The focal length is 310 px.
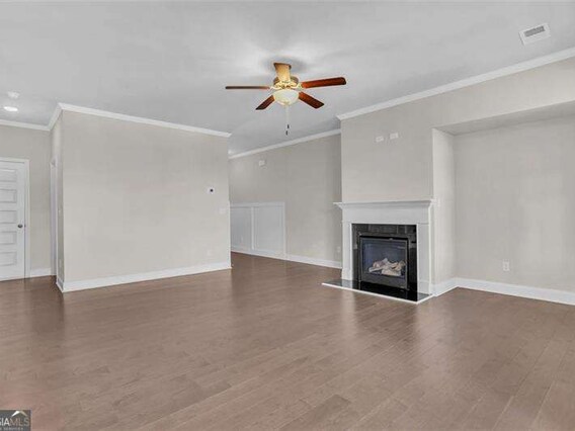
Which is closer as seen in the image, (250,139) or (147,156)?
(147,156)

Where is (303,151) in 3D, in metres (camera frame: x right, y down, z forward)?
(0.36, -1.46, 7.12)

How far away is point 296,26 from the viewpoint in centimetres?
277

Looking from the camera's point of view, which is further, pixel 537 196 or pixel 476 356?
pixel 537 196

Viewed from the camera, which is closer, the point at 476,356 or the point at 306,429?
the point at 306,429

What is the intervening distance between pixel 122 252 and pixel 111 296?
102 cm

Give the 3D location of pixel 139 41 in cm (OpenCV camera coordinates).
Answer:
(-140, -165, 299)

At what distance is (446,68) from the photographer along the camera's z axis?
358cm

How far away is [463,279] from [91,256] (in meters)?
5.66

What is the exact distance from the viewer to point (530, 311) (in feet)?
11.5

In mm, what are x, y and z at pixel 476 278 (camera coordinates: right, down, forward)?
(2727, 912, 4500)

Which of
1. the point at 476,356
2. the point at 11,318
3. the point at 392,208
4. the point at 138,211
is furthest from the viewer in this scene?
the point at 138,211

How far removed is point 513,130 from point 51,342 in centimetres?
577

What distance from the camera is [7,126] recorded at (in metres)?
5.55

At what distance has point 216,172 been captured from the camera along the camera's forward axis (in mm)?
6437

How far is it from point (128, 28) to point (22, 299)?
3.83 m

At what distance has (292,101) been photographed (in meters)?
3.52

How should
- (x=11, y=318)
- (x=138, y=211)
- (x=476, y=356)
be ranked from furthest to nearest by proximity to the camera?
(x=138, y=211) → (x=11, y=318) → (x=476, y=356)

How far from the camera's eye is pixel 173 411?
1.84 metres

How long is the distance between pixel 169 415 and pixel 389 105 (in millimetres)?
4563

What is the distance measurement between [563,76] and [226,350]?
432cm

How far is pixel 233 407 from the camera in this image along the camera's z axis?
1867mm

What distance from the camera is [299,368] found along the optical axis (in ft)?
7.58
